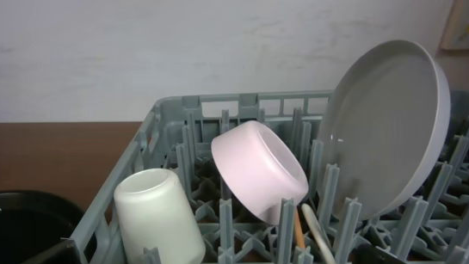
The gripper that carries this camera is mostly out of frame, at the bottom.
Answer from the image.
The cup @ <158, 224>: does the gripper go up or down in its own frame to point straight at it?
Down.
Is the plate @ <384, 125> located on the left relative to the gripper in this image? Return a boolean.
False
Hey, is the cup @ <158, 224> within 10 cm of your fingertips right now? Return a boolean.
False
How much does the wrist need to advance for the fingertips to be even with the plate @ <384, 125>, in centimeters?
20 cm.
